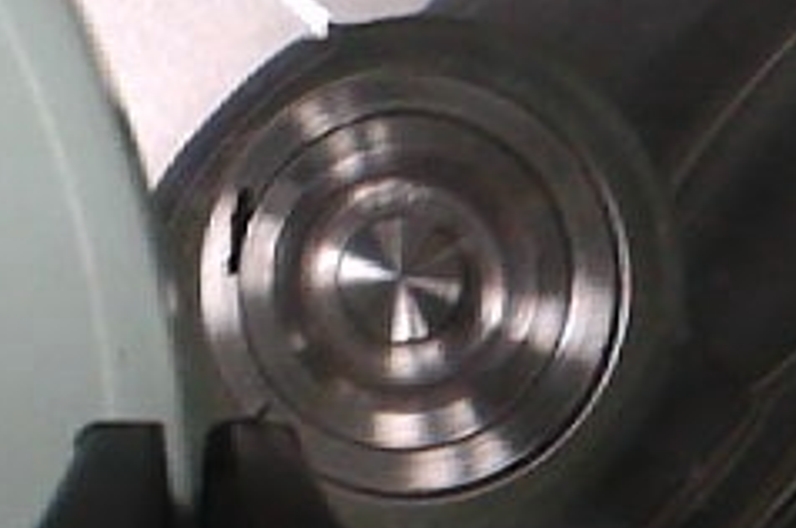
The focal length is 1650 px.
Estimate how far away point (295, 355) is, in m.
0.428
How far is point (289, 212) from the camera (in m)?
0.435
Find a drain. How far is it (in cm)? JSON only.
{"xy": [419, 248], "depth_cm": 42.5}
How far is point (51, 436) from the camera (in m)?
0.128
